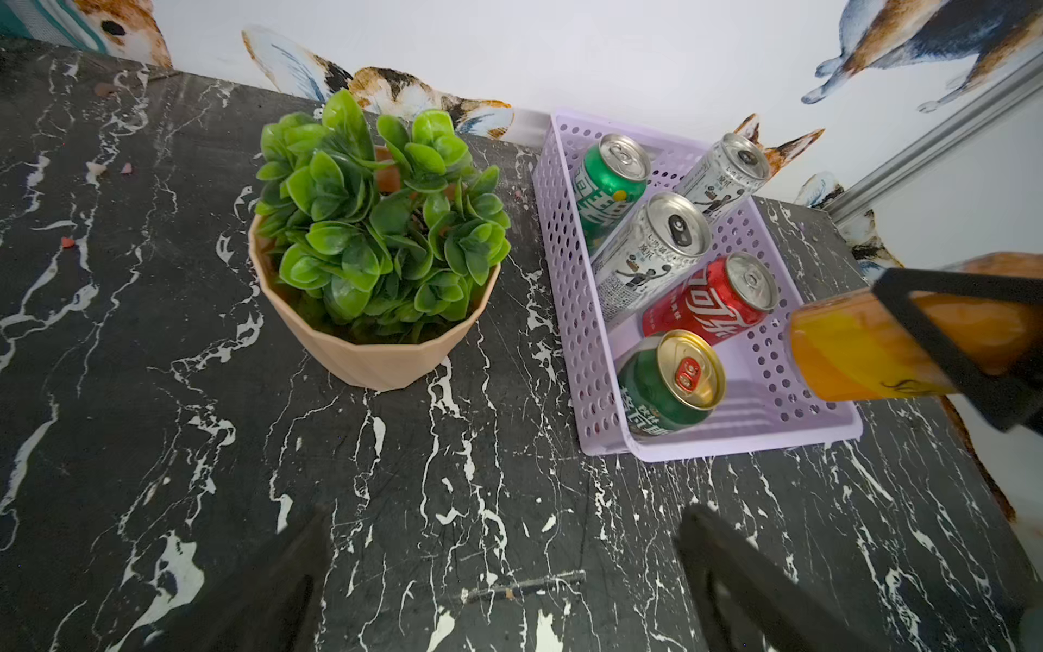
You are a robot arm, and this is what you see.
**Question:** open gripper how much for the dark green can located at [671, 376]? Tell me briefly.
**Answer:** The dark green can located at [671, 376]: about 7.3cm.

